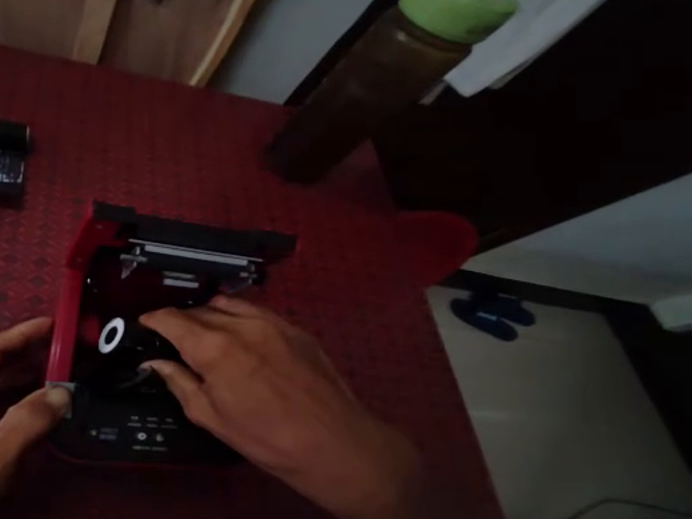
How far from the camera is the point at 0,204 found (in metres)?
0.316

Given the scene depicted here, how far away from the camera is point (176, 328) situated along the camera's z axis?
0.206 metres

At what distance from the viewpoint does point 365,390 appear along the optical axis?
1.472 feet

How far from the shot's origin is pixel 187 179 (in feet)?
1.565

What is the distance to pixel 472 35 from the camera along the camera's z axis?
46.8 cm

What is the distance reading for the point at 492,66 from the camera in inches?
34.13

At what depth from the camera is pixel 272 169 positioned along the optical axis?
0.563 m

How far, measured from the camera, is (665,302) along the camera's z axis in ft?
8.421

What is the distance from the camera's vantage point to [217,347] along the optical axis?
191 mm
